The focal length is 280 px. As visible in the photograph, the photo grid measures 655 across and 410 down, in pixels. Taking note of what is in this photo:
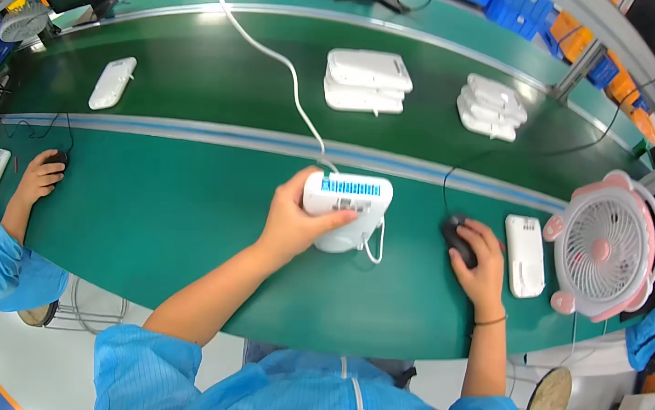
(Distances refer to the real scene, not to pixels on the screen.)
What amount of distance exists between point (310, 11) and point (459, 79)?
0.467 m

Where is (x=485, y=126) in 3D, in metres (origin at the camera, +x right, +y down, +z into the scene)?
(0.353, -0.170, 0.539)

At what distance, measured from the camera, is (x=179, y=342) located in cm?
27.1

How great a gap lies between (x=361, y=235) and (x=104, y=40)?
1090 mm

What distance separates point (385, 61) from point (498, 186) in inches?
12.72

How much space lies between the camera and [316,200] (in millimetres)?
297

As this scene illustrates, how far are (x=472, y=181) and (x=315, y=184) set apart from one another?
0.328 meters

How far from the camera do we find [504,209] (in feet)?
1.549

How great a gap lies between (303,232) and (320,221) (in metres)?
0.022

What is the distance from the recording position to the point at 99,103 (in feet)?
1.520

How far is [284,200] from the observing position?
1.021 ft

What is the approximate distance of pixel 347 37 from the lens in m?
0.857

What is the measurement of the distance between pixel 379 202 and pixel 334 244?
0.356 feet

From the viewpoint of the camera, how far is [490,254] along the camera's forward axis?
0.366m

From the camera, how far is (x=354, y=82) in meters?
0.460

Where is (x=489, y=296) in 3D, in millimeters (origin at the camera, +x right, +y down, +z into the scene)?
(249, 140, 364)

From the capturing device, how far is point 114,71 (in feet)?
1.605

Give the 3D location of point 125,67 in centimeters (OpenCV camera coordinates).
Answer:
(-49.6, -34.0, 50.3)
